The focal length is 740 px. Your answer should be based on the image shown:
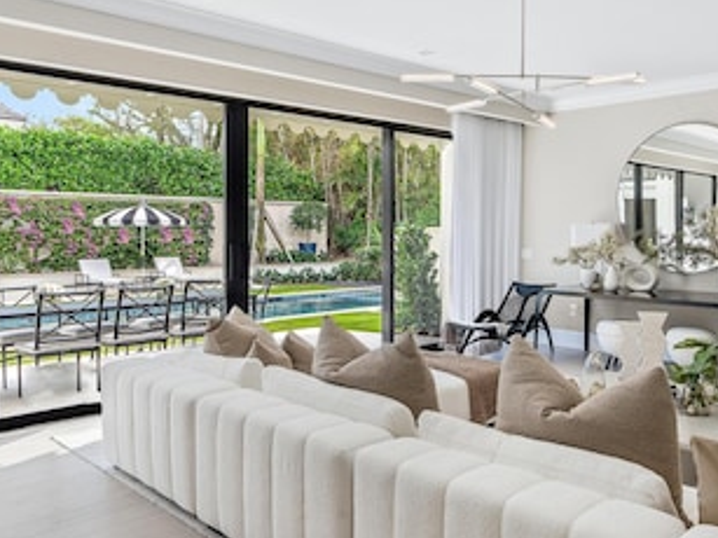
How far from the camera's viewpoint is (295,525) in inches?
99.8

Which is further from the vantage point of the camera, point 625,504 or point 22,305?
point 22,305

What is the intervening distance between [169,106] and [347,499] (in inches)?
143

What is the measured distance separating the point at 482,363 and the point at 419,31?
7.57 ft

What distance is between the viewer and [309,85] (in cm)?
568

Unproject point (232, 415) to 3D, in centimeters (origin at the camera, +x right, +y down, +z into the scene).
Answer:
(-46, 54, 284)

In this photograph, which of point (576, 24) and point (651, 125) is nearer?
point (576, 24)

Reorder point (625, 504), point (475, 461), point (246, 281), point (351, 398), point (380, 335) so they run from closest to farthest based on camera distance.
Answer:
1. point (625, 504)
2. point (475, 461)
3. point (351, 398)
4. point (246, 281)
5. point (380, 335)

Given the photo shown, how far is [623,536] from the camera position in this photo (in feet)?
5.27

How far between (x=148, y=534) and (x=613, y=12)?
3818 millimetres

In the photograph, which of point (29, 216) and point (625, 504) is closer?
point (625, 504)

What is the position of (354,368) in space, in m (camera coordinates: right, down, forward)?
(-0.01, 0.38, 2.89)

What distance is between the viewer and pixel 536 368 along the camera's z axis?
2.27 metres

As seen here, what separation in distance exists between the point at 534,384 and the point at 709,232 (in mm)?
4519

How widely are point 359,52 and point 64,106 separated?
2.12 meters

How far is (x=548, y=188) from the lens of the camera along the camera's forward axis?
7.46 metres

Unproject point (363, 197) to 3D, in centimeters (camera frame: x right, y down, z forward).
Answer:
(6, -63, 643)

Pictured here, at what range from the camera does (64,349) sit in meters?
5.07

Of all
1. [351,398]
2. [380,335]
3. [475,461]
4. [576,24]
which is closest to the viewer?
[475,461]

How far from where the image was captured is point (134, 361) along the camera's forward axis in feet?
12.5

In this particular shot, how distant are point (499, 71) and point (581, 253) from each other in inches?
75.7

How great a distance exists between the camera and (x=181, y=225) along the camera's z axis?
5.29 m

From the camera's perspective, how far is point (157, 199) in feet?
17.1
